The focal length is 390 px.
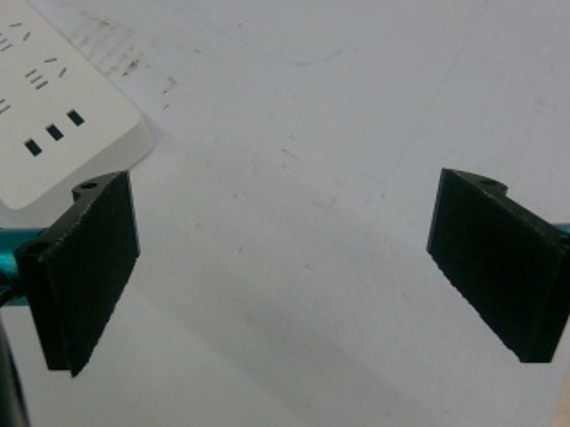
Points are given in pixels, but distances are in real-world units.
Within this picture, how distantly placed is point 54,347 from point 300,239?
0.154 meters

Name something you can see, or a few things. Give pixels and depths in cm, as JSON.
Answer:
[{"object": "power strip", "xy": [0, 88], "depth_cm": 21.0}]

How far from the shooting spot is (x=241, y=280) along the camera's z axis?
20.5 cm

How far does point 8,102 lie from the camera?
0.207 meters

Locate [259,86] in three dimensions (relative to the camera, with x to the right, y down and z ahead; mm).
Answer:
(-17, -84, 254)

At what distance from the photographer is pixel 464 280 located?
0.100 m

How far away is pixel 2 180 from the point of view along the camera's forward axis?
0.188 m

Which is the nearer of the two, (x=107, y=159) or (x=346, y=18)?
(x=107, y=159)

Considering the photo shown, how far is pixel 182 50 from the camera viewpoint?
0.870ft

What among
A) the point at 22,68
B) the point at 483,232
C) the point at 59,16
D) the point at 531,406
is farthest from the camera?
the point at 59,16

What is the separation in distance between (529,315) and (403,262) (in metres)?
0.131

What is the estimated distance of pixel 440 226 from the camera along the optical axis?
0.109 metres

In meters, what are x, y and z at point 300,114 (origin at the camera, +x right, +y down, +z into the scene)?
(0.009, -0.062, 0.246)

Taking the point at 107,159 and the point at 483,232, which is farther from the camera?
the point at 107,159

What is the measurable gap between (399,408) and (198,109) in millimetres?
202

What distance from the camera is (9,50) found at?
0.221 m

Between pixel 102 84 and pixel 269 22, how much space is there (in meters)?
0.129

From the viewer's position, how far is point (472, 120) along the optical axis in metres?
0.243
